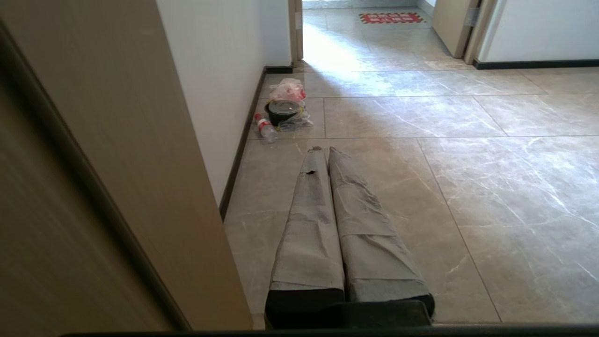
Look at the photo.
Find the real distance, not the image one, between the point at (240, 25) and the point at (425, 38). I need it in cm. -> Best guess: 177.4 cm.
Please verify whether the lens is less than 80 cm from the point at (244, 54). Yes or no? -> no
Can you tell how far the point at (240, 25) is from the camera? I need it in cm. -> Around 130.9 cm.
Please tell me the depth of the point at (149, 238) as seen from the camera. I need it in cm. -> Its depth is about 27.2 cm.
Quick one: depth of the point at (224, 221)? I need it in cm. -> I'd estimate 102.0 cm.
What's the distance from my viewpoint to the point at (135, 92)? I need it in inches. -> 10.1 in from the camera.
